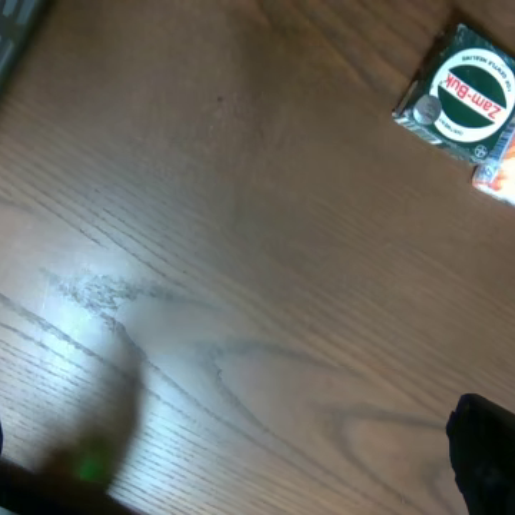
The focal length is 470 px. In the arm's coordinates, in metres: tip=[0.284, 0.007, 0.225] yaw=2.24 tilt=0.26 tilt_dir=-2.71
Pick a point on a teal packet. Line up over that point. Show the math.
Teal packet: at (461, 106)
Spot straight below the gripper: (199, 238)
Offset right in the picture ≈ 0.163 m
Offset up in the picture ≈ 0.088 m
Picture right, in the arm's axes = (cos(yaw), sin(yaw)) = (cos(2.24), sin(2.24)) = (-0.620, 0.784)
Picture up, in the arm's axes = (-sin(yaw), cos(yaw)) = (-0.784, -0.620)
Move = offset right * picture right + offset up * picture up = 0.163 * (-0.620, 0.784) + 0.088 * (-0.784, -0.620) = (-0.170, 0.073) m
New position = tip + move = (0.284, 0.007) + (-0.170, 0.073) = (0.114, 0.080) m
Distance to move = sqrt((-0.170)^2 + 0.073^2) = 0.185 m
Already lined up (within 0.02 m)? 0.185 >= 0.02, so no
